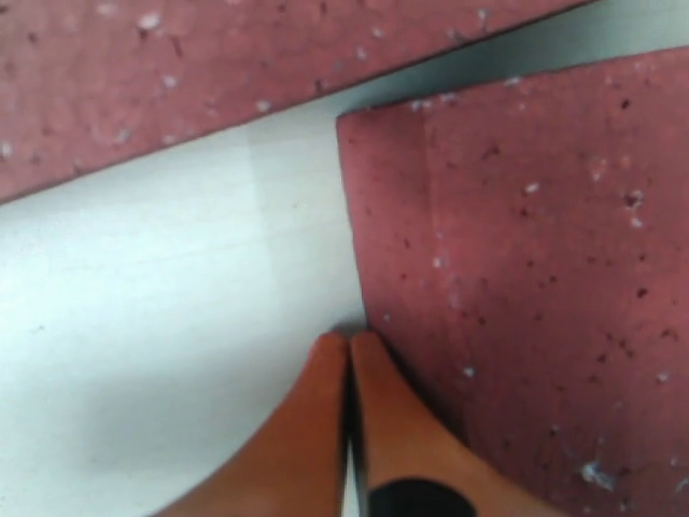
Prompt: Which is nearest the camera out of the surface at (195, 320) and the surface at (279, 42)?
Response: The surface at (279, 42)

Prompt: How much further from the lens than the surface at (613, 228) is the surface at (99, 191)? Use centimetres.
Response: Approx. 2.7 cm

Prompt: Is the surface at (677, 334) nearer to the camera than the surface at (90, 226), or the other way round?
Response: The surface at (677, 334)

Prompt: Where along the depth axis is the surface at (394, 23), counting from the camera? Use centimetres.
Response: Approx. 7.0 cm

